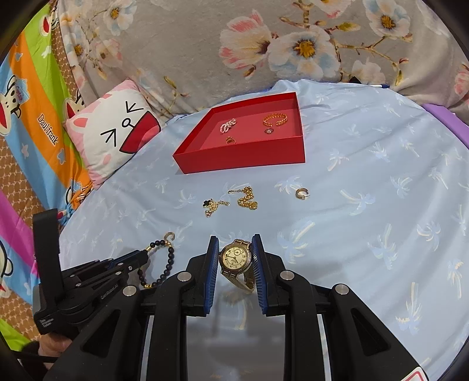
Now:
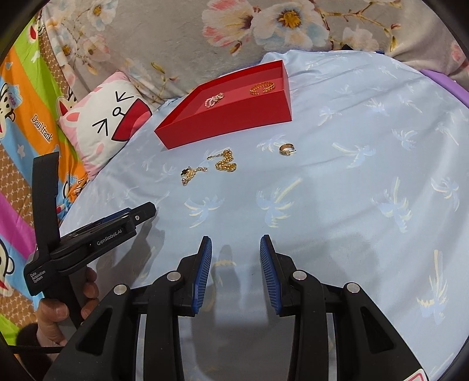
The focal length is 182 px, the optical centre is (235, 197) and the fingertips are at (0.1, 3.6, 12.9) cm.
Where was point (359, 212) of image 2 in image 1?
[357, 253]
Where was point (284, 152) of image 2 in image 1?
[300, 196]
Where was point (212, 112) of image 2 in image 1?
[232, 147]
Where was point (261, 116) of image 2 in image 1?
[278, 156]
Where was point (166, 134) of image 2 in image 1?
[184, 160]
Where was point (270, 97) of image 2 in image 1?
[287, 141]
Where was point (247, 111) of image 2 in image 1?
[266, 150]
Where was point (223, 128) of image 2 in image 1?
[241, 162]
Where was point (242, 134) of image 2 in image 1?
[259, 170]
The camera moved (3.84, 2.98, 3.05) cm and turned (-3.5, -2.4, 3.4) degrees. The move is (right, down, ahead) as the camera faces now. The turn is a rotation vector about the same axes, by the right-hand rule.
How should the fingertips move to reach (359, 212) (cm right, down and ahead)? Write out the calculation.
In image 1: (357, 253)
Lens distortion: too large to triangulate
Depth by eye ≈ 11.8 cm
Right of the camera ≈ 9.7 cm
Down from the camera ≈ 1.2 cm
From the fingertips = (right, down, depth) - fingertips = (9.7, 1.2, 11.8) - (0.1, 3.6, 12.9) = (9.6, -2.4, -1.1) cm
Is that point where the fingertips would close? no
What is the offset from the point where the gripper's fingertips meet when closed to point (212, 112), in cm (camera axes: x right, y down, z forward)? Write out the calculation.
In image 1: (232, 147)
Lens distortion: too large to triangulate
Depth by eye ≈ 25.1 cm
Right of the camera ≈ -3.5 cm
Down from the camera ≈ -12.7 cm
From the fingertips = (right, down, depth) - fingertips = (-3.5, -12.7, 25.1) - (0.1, 3.6, 12.9) = (-3.6, -16.3, 12.2) cm
Is that point where the fingertips would close? no
